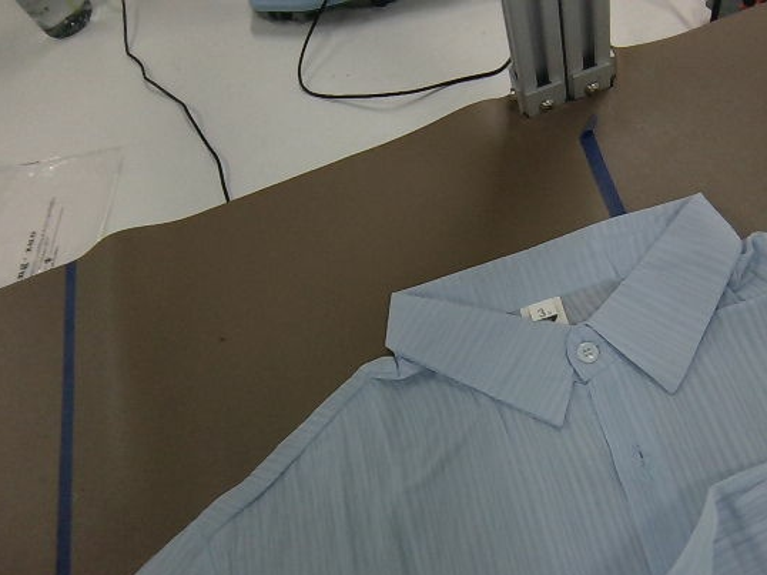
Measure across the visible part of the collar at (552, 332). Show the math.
True size ≈ 18.1 cm
Edges: (431, 369), (727, 280)
Size in the image = √((727 - 431)² + (369 - 280)²) = 309 px
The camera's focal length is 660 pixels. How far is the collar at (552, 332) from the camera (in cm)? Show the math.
Distance from the camera = focal length · true size / size in the image = 660 · 18.1 / 309 = 38.7 cm
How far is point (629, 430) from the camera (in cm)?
36.2
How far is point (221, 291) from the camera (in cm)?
47.0
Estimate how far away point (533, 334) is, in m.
0.400
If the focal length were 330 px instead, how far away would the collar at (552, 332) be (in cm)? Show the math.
Distance from the camera = focal length · true size / size in the image = 330 · 18.1 / 309 = 19.3 cm
